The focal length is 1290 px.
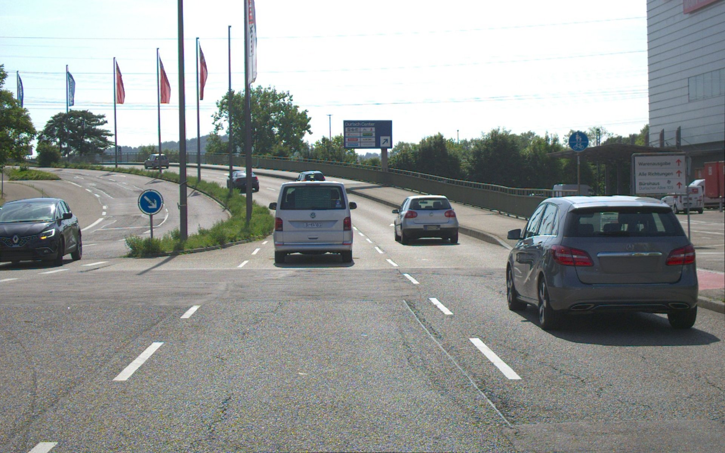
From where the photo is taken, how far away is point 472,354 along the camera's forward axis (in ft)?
41.0

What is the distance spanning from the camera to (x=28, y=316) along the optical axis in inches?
648

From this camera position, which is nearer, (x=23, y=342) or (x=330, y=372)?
(x=330, y=372)

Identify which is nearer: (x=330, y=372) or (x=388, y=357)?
(x=330, y=372)

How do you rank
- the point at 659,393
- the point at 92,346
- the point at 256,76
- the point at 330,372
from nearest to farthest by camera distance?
the point at 659,393 < the point at 330,372 < the point at 92,346 < the point at 256,76

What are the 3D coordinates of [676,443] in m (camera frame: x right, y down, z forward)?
(1.93, 1.34, 7.87)

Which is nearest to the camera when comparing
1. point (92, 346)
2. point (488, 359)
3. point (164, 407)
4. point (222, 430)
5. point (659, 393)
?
point (222, 430)

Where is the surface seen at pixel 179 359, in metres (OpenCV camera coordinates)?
(-1.67, 1.27, 11.96)

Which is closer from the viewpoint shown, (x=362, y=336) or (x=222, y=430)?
(x=222, y=430)

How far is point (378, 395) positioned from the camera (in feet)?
32.5

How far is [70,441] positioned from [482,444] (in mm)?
2533

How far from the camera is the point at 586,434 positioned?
8228 millimetres

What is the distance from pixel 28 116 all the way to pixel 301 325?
56.2 metres

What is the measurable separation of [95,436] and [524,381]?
3913mm

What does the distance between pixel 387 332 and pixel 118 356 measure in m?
3.50

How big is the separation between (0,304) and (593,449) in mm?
12435

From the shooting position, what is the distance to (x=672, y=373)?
439 inches

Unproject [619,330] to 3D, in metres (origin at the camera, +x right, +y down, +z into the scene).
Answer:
(2.90, 1.21, 14.49)

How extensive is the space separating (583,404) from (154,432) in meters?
3.17

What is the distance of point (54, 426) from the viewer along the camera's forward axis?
8.49 meters

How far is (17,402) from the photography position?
9.48m

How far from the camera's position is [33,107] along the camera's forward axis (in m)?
68.6

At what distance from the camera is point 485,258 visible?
28959 millimetres
